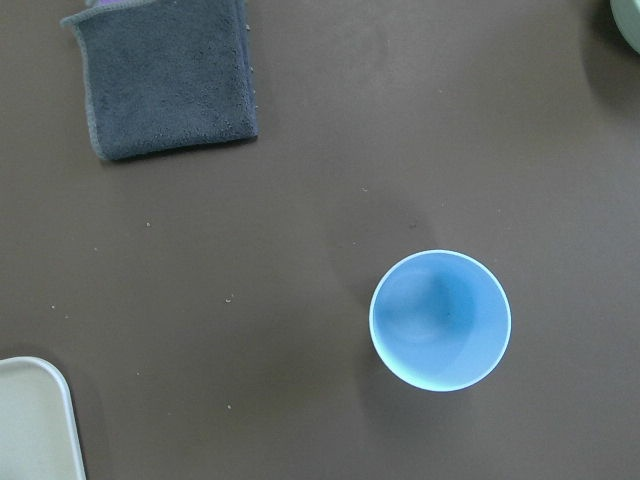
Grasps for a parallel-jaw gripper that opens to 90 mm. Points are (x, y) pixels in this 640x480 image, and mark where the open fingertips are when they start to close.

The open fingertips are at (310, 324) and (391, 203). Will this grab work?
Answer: No

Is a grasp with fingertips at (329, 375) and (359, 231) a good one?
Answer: No

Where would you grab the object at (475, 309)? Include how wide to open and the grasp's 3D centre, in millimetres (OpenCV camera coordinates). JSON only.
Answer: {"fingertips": [[390, 377], [469, 251]], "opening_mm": 90, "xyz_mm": [66, 46, 280]}

